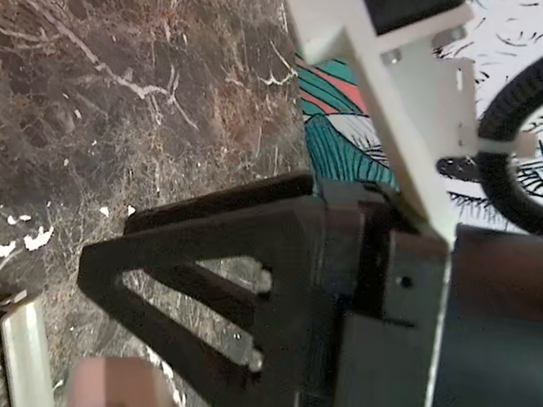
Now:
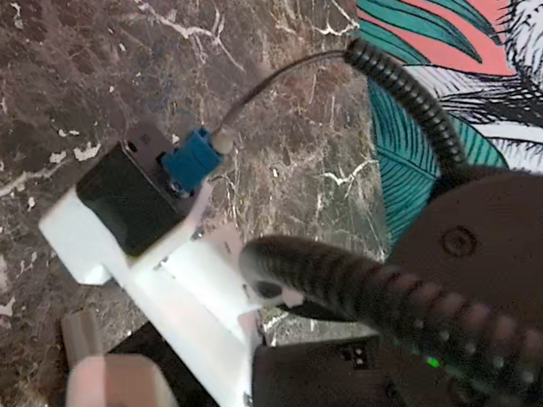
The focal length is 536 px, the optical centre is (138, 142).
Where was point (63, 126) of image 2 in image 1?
[13, 212]
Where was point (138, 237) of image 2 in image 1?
moved
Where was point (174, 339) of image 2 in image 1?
out of view
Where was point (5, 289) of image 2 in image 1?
out of view
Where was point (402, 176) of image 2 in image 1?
hidden
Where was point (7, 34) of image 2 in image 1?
out of view
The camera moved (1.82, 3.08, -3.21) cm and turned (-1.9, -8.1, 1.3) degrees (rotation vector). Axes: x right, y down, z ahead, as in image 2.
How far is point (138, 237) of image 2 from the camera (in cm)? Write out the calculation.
Same point in image 1: it moved, so can't triangulate
Estimated depth: about 16.9 cm
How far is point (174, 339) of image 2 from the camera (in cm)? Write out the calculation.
Same point in image 1: out of view, so can't triangulate
Estimated depth: about 17.2 cm
